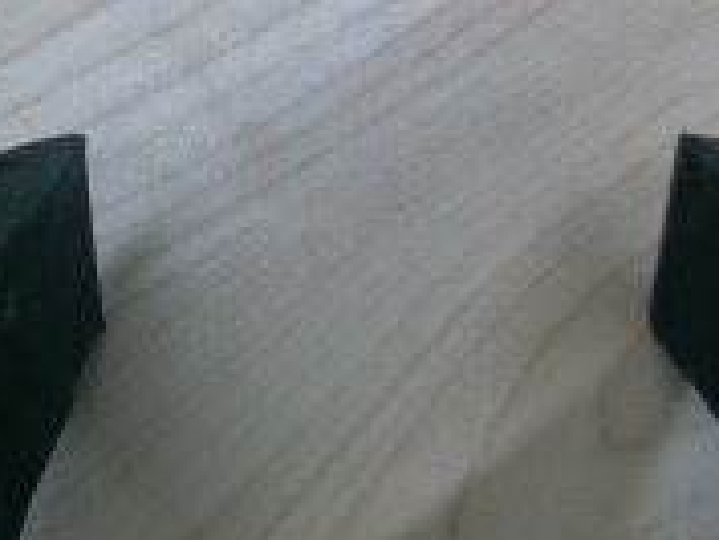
Q1. How far off is the surface at column 448, row 444 from whoever took this picture (cm)? Leave out the unit.
A1. 10.6

Q2. At what distance from the camera does the surface at column 262, row 403 appear (cm)? Leave out the unit.
A2. 10.6

Q3. Let me know the depth of the surface at column 115, row 136. [cm] Leave out the unit.
A3. 11.5

Q4. Tell me how far into the scene the surface at column 432, row 460 sits, measured from the camera. [cm] Leave out the unit.
A4. 10.6

